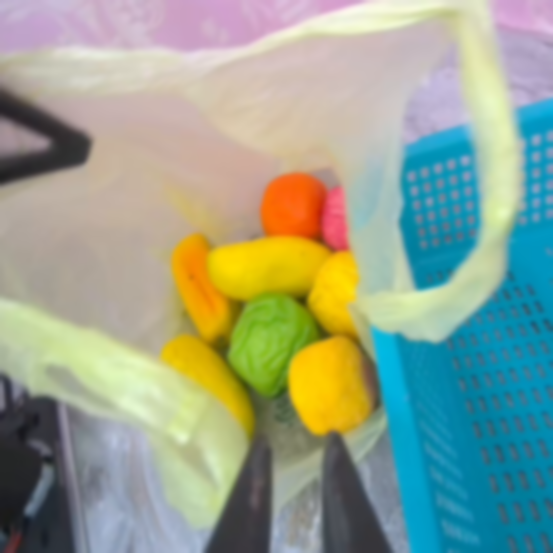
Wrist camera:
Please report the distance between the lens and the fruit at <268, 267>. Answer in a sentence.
From the look of it, the fruit at <268, 267> is 14 in from the camera.
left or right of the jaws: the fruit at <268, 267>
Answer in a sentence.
Relative to the gripper, the fruit at <268, 267> is on the left.
